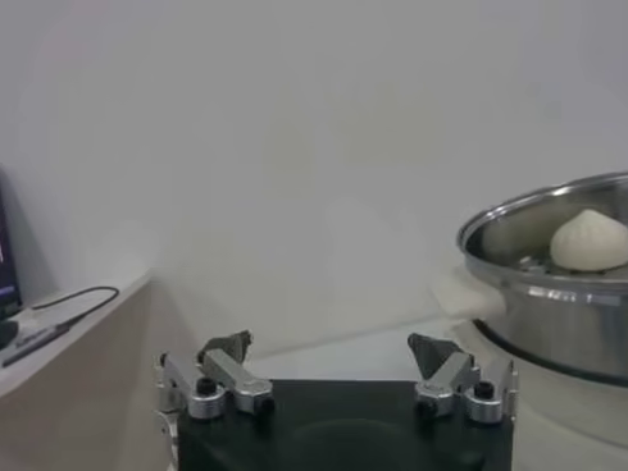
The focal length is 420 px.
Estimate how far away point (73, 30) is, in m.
0.669
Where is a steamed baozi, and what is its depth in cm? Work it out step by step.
Position in the image: (592, 241)
Endpoints: (592, 210), (592, 270)
Size in the image = 270 − 210 = 60 px
Actual size ≈ 6.3 cm
Depth = focal length × actual size ÷ size in the image = 420 × 6.3 ÷ 60 = 44.1 cm
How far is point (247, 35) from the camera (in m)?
0.646
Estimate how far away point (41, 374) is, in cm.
81.3
